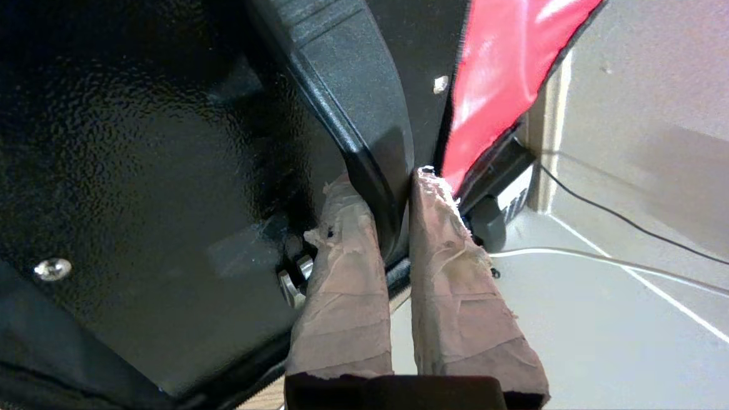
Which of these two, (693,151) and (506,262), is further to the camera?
(506,262)

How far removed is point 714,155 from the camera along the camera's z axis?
0.37m

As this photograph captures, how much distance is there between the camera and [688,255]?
0.52 meters

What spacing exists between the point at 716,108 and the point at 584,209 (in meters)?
0.30

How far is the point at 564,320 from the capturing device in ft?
2.37

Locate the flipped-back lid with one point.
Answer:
[511,49]

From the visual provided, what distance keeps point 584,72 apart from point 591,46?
1.47 inches

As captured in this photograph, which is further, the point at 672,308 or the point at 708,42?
the point at 672,308

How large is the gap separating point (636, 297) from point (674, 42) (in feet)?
1.74

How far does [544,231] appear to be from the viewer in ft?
2.63

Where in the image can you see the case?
(111,137)

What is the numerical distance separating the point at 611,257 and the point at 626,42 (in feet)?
1.47

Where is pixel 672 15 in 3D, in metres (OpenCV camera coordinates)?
(0.228, -0.141, 0.301)

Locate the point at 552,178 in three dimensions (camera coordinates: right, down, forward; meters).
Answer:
(0.273, -0.039, 0.591)

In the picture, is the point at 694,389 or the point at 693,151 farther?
the point at 694,389

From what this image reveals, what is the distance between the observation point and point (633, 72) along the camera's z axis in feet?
1.19

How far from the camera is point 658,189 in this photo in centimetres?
46.0

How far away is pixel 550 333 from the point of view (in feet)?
2.37

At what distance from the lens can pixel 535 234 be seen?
2.650ft
